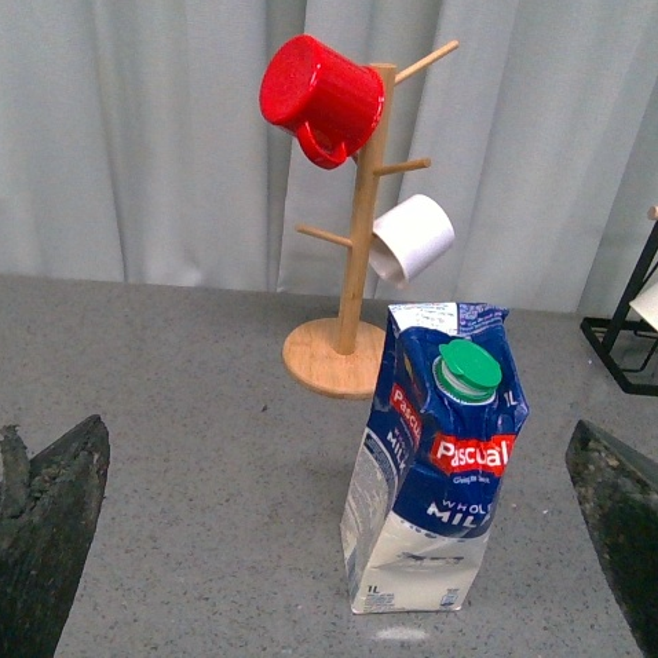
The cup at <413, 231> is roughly 0.09 m across.
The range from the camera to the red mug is 0.39 m.
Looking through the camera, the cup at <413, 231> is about 0.51 m away.
